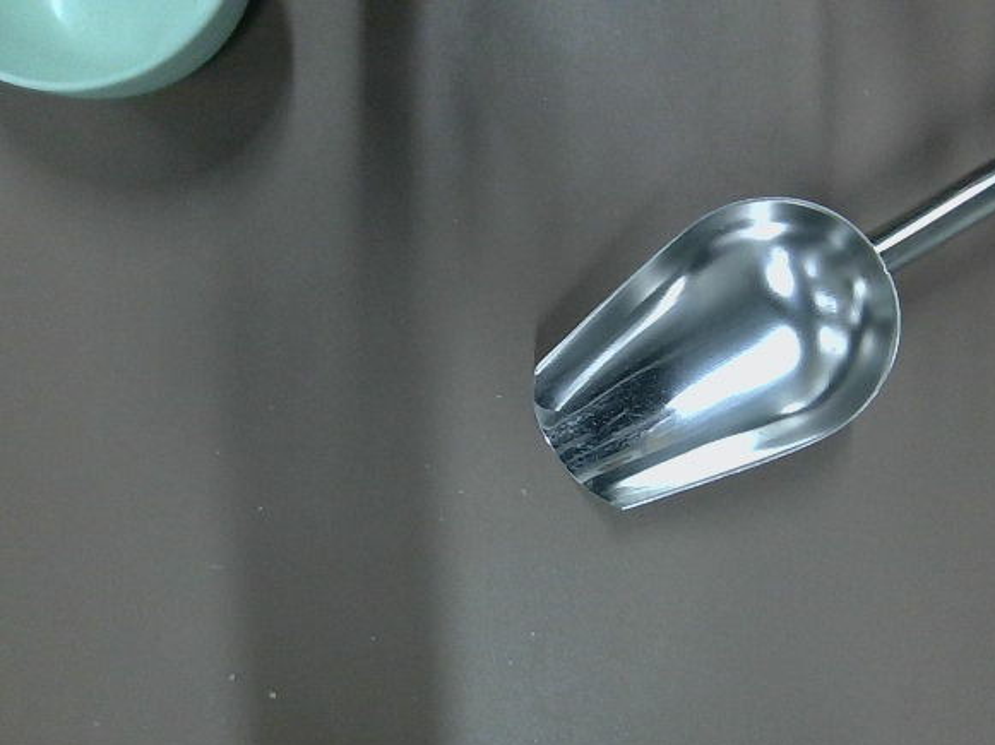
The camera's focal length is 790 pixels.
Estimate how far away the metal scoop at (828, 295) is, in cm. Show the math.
True span ~ 8.3 cm
Edge pixels: (794, 199), (867, 402)
Span in pixels = sqrt((867 - 794)**2 + (402 - 199)**2) = 216 px
Distance from the camera = focal length * true span / span in pixels = 790 * 8.3 / 216 = 30.4 cm
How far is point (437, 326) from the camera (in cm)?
34.1
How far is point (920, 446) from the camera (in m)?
0.343
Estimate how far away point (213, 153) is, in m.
0.337
